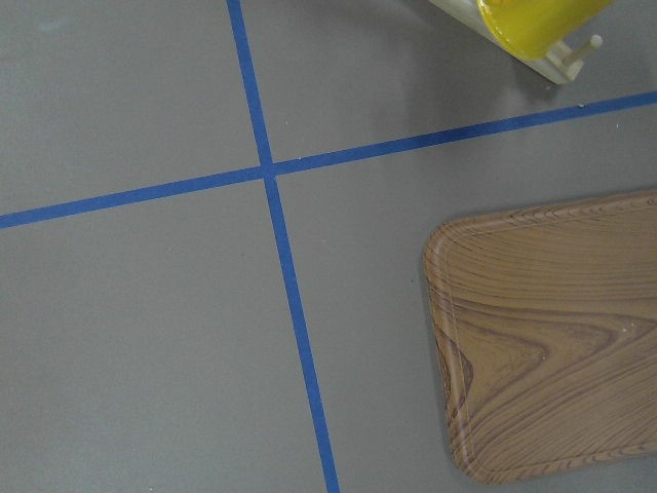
Prompt: Roughly how far is the surface at x=489, y=216 from the surface at x=421, y=287 in the actual scene, in m? Digits only.
Response: 0.079

Prompt: Roughly how far is the surface at x=297, y=395 from the surface at x=395, y=267 in the actual scene, in m? Digits only.
Response: 0.132

Prompt: Roughly how far is the surface at x=621, y=274 from the surface at x=404, y=373 in the actual scene, in m? Digits only.
Response: 0.194

Prompt: Along the viewing direction, how far away is the surface at x=297, y=395, in m? Digits only.
Response: 0.389

Prompt: How far is the surface at x=404, y=373 from me, looking through this camera, in m? Digits only.
Response: 0.393

